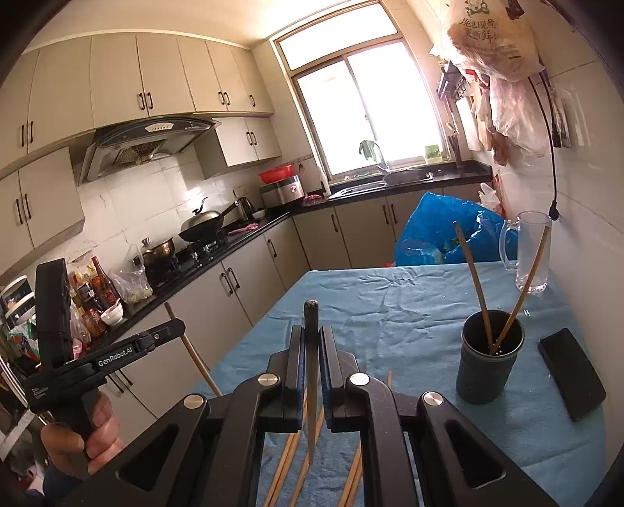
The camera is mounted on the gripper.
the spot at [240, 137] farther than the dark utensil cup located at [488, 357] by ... 149.1 centimeters
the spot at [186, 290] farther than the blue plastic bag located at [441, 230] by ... 29.0 centimeters
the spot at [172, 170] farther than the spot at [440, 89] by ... 38.7 centimeters
